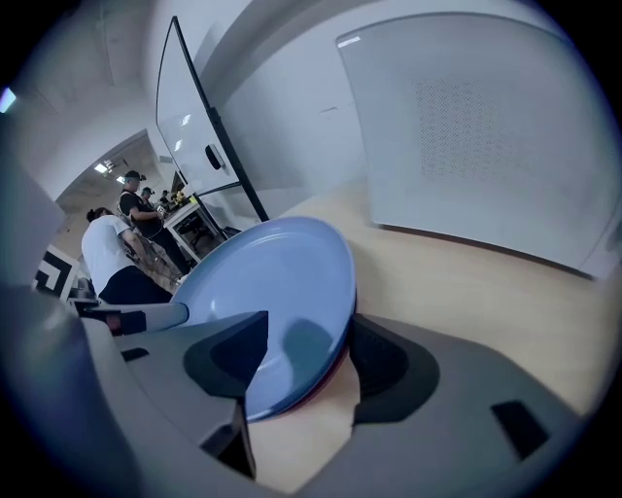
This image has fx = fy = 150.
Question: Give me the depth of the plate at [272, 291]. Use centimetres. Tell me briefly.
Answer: From the lens, the plate at [272, 291] is about 14.1 cm away.

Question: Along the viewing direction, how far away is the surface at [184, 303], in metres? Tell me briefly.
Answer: The range from the camera to the surface at [184, 303] is 0.147 m.

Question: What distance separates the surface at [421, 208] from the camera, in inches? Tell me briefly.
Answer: The surface at [421, 208] is at a depth of 6.0 in.

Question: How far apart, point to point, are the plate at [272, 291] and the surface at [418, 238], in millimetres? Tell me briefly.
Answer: The estimated distance from the surface at [418, 238] to the plate at [272, 291] is 207 mm.

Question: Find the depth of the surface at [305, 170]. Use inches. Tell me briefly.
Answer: The surface at [305, 170] sits 28.1 in from the camera.

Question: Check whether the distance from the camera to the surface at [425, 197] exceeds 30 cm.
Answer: nope

